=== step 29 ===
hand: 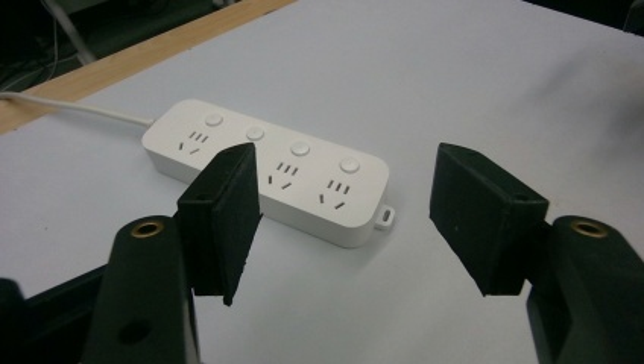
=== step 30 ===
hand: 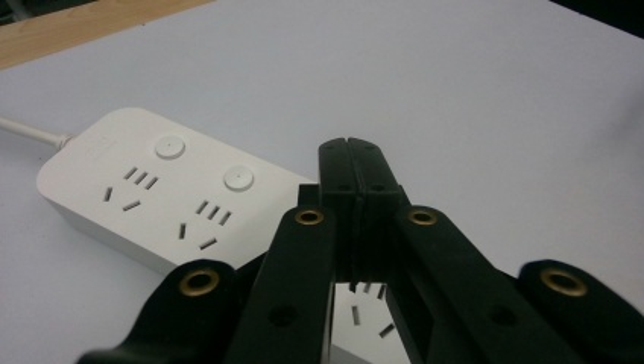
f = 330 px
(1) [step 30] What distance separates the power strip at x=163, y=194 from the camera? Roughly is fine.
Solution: Estimated at 160 mm.
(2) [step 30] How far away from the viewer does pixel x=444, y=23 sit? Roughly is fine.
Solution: About 341 mm.
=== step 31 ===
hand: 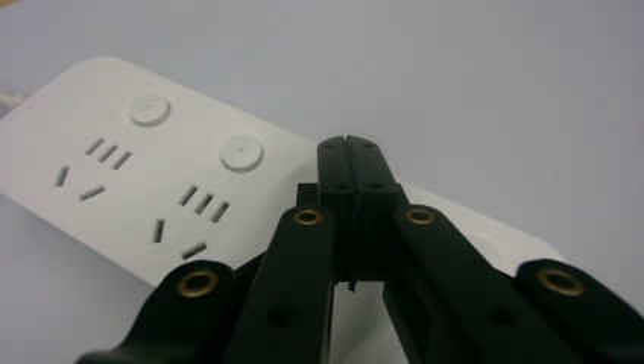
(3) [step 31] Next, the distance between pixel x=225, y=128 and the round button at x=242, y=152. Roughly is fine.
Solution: Roughly 15 mm in a straight line.
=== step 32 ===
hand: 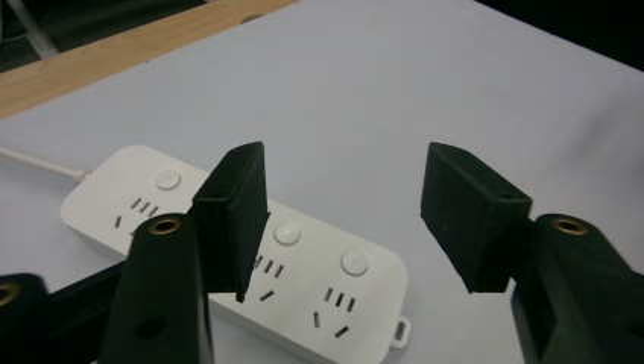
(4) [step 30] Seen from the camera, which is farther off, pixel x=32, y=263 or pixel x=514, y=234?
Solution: My answer is pixel x=514, y=234.
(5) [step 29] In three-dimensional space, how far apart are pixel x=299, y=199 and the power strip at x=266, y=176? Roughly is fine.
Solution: I'd say 33 mm.
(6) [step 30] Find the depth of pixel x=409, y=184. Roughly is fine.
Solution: About 216 mm.
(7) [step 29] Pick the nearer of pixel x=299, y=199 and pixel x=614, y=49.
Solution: I'd say pixel x=299, y=199.
